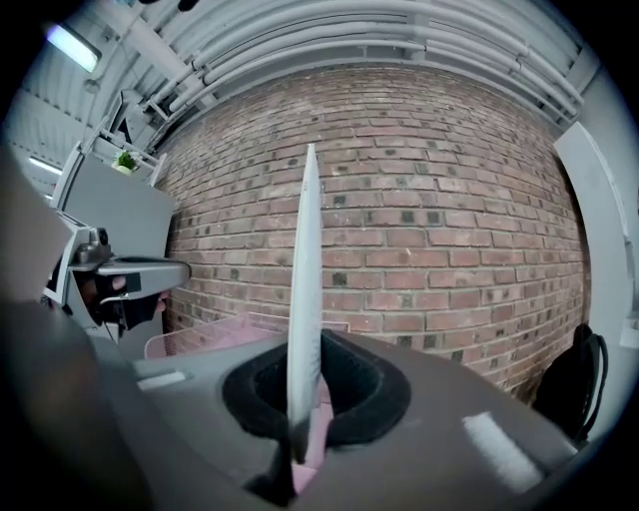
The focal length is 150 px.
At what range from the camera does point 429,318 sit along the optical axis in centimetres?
33.9

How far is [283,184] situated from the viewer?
1.619ft

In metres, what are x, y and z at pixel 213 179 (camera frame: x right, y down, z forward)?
(-0.513, -0.371, 0.599)

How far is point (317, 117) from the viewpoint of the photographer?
51.4 centimetres

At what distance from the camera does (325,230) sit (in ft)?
1.431

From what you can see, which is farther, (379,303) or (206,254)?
(206,254)

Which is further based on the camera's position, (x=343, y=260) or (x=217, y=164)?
(x=217, y=164)

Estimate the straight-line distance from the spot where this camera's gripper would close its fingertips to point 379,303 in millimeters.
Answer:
327

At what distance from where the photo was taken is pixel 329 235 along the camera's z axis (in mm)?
431

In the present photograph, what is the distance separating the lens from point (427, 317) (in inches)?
13.41

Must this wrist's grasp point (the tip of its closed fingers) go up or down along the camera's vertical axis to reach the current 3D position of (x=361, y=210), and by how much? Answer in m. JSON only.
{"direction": "up", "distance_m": 0.185}

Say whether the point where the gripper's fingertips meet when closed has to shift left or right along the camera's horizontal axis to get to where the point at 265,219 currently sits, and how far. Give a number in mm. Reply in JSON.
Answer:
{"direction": "left", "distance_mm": 176}

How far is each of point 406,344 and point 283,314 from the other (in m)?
0.365

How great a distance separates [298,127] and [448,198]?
63.6 cm

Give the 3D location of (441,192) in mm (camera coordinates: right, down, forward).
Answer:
(380, -196, 371)

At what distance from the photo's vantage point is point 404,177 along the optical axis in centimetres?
40.3

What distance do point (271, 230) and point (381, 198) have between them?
360 mm

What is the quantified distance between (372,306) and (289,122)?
31.78 inches

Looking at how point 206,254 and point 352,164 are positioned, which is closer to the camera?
point 352,164

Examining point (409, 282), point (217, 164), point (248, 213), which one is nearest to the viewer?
point (409, 282)

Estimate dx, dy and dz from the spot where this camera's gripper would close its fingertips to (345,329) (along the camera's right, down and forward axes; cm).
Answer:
(8.0, 14.9, 27.5)

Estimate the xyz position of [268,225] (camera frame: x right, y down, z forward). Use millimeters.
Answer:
(-169, -101, 483)

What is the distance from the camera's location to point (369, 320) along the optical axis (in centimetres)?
37.5

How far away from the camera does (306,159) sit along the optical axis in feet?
1.602

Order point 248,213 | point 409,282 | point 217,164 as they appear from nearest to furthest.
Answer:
point 409,282
point 248,213
point 217,164

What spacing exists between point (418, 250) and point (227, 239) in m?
0.641

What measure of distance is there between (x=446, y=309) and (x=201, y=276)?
866mm
